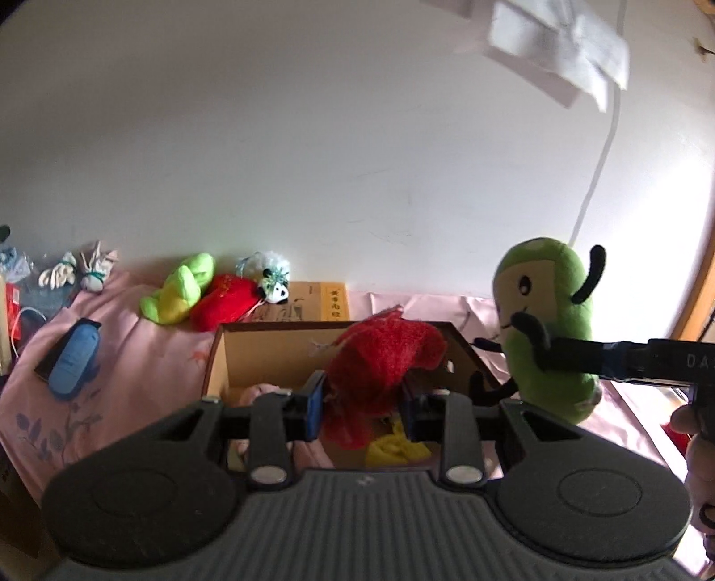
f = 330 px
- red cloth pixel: (380, 358)
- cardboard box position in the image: (268, 353)
